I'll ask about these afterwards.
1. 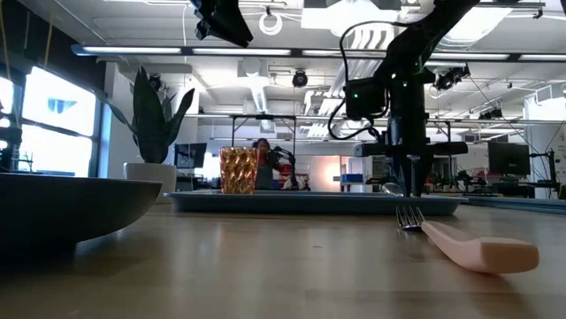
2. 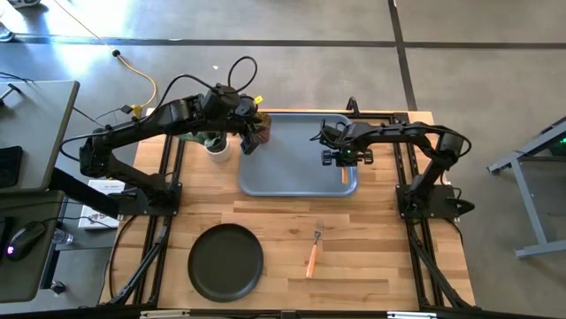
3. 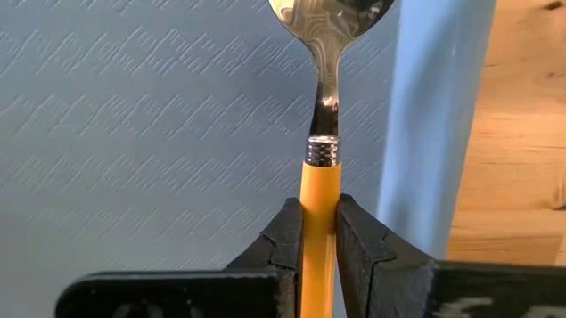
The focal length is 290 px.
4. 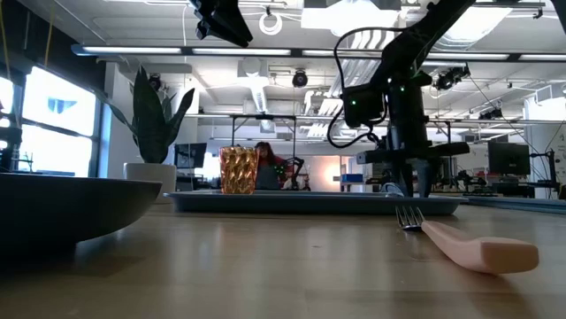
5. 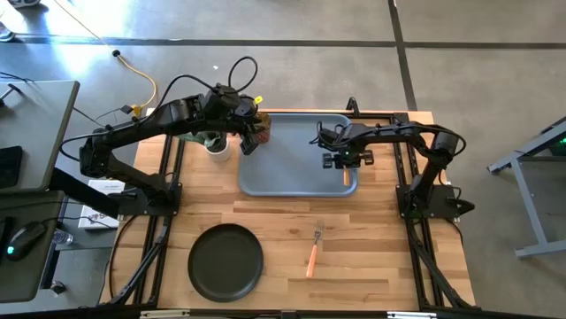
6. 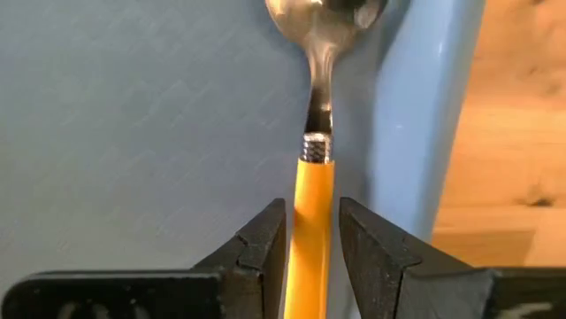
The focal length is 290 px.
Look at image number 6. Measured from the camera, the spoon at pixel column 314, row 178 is 10.0 cm away.
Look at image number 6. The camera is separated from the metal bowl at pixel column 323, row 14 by 8.7 cm.
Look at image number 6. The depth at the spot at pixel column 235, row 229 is 11.7 cm.
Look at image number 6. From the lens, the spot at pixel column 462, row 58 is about 8.4 cm away.
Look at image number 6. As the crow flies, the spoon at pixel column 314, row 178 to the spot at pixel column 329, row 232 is 2.3 cm.
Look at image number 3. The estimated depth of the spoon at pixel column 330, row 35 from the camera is 8.4 cm.
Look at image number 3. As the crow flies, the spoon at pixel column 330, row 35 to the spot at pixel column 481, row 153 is 8.9 cm.
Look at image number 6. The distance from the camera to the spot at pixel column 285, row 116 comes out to 10.5 cm.
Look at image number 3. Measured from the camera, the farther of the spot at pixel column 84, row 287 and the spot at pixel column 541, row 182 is the spot at pixel column 541, row 182.
